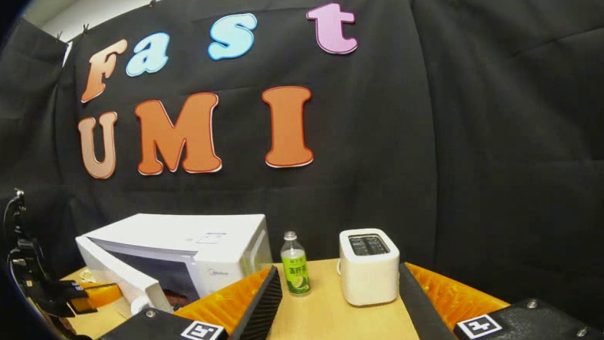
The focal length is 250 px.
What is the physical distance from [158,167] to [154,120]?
0.203 m

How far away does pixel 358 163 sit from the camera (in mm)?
869

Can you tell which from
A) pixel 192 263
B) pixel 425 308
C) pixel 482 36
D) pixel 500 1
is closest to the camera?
pixel 425 308

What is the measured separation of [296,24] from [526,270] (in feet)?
4.260

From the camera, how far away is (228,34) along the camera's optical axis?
32.24 inches

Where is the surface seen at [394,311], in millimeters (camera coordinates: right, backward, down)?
(199, -456, 377)

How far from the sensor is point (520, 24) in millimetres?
397

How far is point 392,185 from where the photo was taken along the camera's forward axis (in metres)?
0.872

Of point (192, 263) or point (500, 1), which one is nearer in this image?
point (192, 263)

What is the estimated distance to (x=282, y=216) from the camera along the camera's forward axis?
0.873 meters

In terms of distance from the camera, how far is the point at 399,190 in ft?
2.862

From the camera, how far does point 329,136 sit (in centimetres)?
86.0

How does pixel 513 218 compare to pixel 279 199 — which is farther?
pixel 279 199

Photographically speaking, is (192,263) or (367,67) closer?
(192,263)

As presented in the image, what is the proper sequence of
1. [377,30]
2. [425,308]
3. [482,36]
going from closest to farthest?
1. [425,308]
2. [482,36]
3. [377,30]

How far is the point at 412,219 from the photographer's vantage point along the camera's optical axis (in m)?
0.879

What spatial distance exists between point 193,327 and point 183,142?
879mm

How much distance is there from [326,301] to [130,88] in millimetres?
1139

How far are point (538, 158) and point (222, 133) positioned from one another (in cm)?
103.1

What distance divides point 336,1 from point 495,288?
143.9 centimetres

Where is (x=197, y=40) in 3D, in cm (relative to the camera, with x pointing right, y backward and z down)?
(-45.3, -81.7, -58.7)

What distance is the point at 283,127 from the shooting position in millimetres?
846

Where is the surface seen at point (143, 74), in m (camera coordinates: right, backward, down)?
(-0.695, -0.819, -0.442)
